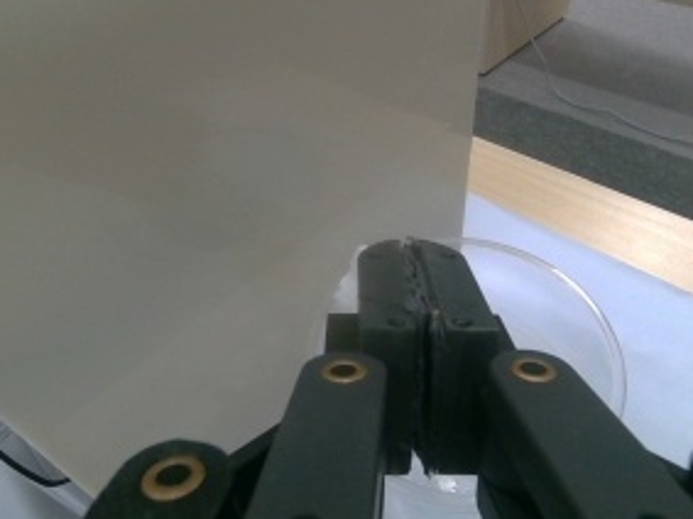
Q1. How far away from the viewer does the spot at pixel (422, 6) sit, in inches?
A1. Approximately 5.2 inches.

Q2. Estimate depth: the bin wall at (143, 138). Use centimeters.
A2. Approximately 9.2 centimeters.

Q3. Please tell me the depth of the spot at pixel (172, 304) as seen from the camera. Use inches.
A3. Approximately 4.6 inches.

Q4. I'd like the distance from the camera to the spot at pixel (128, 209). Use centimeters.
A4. Approximately 9.6 centimeters.

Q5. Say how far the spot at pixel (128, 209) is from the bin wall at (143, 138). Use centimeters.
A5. Approximately 1.3 centimeters.

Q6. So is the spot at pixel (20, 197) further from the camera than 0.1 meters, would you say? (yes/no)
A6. No.

